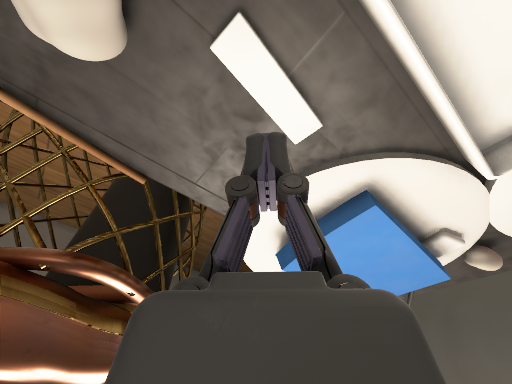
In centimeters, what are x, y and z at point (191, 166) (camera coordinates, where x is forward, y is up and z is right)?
(31.6, 3.6, -9.2)

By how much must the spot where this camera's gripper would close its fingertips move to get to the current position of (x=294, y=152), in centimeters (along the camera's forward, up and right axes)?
(15.9, 3.4, 4.5)

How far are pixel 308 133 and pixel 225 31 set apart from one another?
0.135 metres

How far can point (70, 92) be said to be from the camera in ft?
0.810

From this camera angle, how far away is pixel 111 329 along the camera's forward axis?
1.100 feet

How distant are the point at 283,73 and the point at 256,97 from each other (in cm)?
3.6

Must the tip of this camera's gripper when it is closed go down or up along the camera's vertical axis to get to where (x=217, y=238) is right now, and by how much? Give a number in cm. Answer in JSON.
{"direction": "down", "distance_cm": 3.6}

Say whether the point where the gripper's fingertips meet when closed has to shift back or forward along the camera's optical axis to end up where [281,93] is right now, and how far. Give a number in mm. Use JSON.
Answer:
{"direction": "forward", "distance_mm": 98}

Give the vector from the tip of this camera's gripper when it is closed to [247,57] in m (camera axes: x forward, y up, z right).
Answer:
(0.076, 0.110, -0.015)

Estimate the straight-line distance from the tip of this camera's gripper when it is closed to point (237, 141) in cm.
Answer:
16.0

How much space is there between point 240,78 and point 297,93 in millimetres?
61

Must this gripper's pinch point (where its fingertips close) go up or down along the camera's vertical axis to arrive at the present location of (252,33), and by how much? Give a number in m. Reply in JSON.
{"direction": "up", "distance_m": 0.123}

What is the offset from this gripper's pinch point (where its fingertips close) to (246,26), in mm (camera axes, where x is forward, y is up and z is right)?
(59, 127, -15)

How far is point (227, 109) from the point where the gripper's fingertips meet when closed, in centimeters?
14.8

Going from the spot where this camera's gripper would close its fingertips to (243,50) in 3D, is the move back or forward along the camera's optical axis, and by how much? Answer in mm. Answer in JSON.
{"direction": "forward", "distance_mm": 72}

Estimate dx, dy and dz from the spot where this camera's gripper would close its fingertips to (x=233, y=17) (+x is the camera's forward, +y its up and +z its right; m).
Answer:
(0.061, 0.136, -0.027)

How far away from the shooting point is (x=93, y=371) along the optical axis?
305mm

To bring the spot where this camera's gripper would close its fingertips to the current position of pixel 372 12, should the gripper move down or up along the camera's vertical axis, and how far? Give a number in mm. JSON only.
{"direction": "up", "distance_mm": 122}

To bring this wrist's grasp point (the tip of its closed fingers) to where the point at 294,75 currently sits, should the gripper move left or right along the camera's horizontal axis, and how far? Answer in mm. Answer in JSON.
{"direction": "right", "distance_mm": 33}

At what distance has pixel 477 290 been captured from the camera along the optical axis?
1.262 meters
